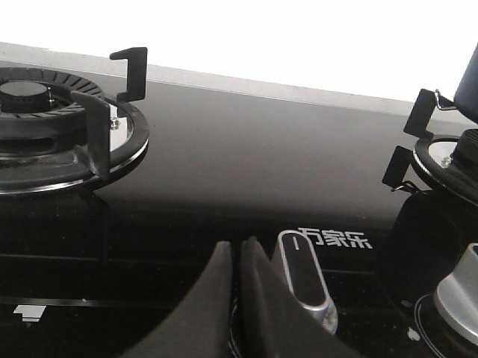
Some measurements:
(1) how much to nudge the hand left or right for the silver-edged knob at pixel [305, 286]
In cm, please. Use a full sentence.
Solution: The lateral move that lines the hand up with the silver-edged knob at pixel [305, 286] is 3 cm to the right.
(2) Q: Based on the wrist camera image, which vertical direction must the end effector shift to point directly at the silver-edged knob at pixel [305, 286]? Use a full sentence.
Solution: For the fingers to point right at the silver-edged knob at pixel [305, 286], the wrist-cam view says move down.
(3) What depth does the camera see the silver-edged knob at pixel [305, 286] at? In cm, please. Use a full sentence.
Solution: Looking through the camera, the silver-edged knob at pixel [305, 286] is about 15 cm away.
